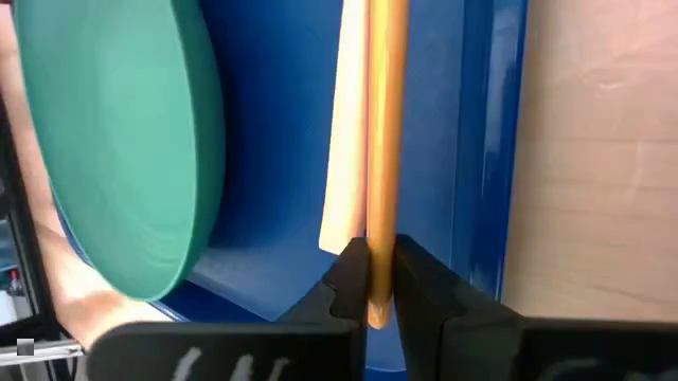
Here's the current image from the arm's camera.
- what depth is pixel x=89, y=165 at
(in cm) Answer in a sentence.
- From the viewpoint of this photo, pixel x=89, y=165 is 28.1 centimetres away.
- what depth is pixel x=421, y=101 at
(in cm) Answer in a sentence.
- From the viewpoint of this photo, pixel x=421, y=101 is 12.3 centimetres away.
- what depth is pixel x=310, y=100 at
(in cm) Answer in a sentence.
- From the viewpoint of this photo, pixel x=310, y=100 is 15.3 centimetres away.
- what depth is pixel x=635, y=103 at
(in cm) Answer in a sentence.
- From the viewpoint of this photo, pixel x=635, y=103 is 9.0 centimetres away.
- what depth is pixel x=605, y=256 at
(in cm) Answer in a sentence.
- From the viewpoint of this photo, pixel x=605, y=256 is 10.0 centimetres away.
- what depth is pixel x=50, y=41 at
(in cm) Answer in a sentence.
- From the viewpoint of this photo, pixel x=50, y=41 is 26.1 centimetres away.
